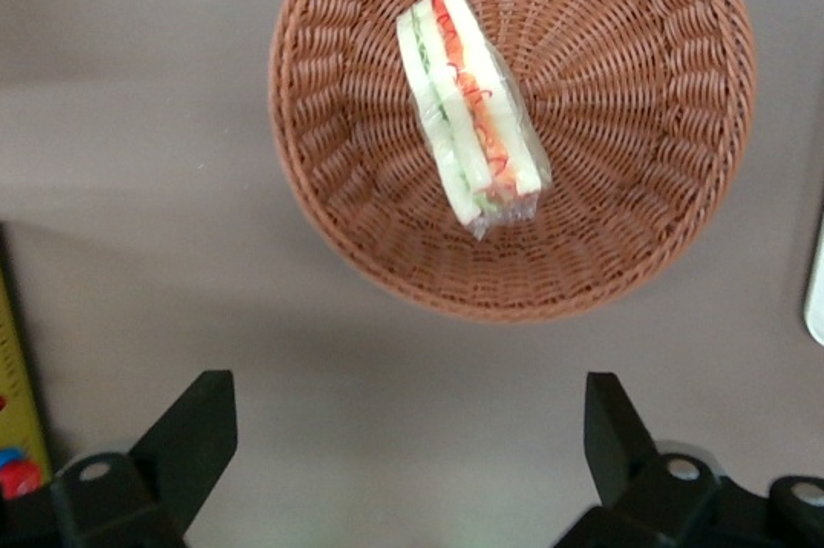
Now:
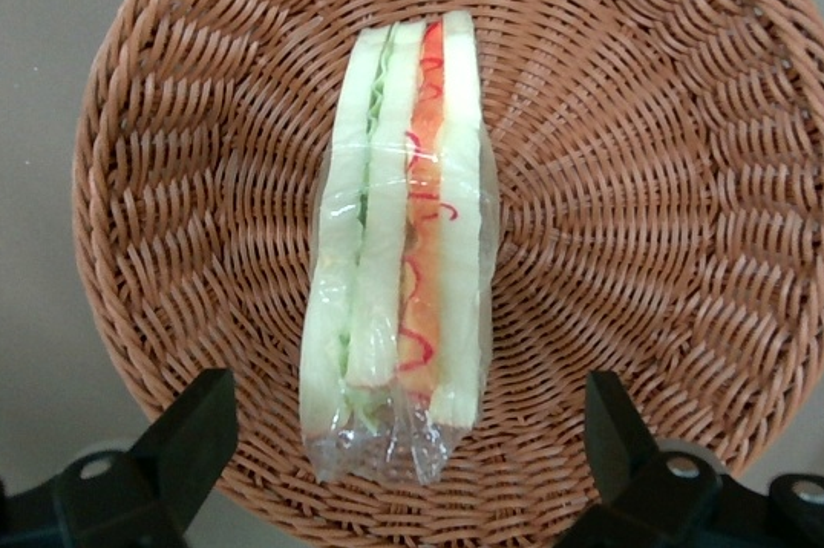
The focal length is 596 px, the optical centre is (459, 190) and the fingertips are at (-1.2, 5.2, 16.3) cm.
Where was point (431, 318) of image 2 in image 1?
[499, 146]
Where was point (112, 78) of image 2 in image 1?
[282, 109]
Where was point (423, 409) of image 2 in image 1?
[514, 188]
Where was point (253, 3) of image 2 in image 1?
[330, 33]
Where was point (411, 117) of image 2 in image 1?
[446, 54]
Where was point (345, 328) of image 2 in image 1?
[460, 170]
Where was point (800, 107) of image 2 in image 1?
[707, 0]
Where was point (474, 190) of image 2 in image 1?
[495, 77]
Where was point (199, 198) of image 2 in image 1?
[350, 159]
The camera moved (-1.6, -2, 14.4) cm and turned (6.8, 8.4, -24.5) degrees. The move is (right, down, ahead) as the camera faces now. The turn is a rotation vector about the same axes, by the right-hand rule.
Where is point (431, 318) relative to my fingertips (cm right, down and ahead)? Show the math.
Match in image 1: (499, 146)
Lens distortion: small
With the camera's turn undone = (499, 146) rotated by (-6.8, -8.4, 24.5) degrees = (414, 217)
Disparity in y = 217 - 318 = -101 px
Pixels from centre = 217 - 190 = 27 px
Depth = (focal length · move down - pixels from centre · move ahead) / disparity = (596 · (-2) - 27 · 14.4) / (-101) = (-1192 - 388.8) / (-101) = -1580.8 / (-101) = 15.7 cm
Right of the camera = (x - centre x) · depth / focal length = (431 - 459) · 15.7 / 596 = -0.7 cm
Down from the camera = (y - centre y) · depth / focal length = (318 - 190) · 15.7 / 596 = 3.4 cm
From the fingertips = (right, down, depth) - fingertips = (-0.7, 3.4, 15.7) - (-1.2, 5.2, 16.3) = (0.5, -1.8, -0.6) cm
Between the fingers? no
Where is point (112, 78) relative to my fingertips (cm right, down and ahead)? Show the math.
Match in image 1: (282, 109)
Lens distortion: small
With the camera's turn undone = (282, 109) rotated by (-6.8, -8.4, 24.5) degrees = (226, 89)
Disparity in x = 226 - 112 = 114 px
Pixels from centre = 226 - 459 = -233 px
Depth = (focal length · move right - pixels from centre · move ahead) / disparity = (596 · (-1.6) - (-233) · 14.4) / 114 = (-953.6 - (-3355.2)) / 114 = 2401.6 / 114 = 21.1 cm
Right of the camera = (x - centre x) · depth / focal length = (112 - 459) · 21.1 / 596 = -12.3 cm
Down from the camera = (y - centre y) · depth / focal length = (78 - 190) · 21.1 / 596 = -4.0 cm
From the fingertips = (right, down, depth) - fingertips = (-12.3, -4.0, 21.1) - (-1.2, 5.2, 16.3) = (-11.1, -9.2, 4.8) cm
Between the fingers? no
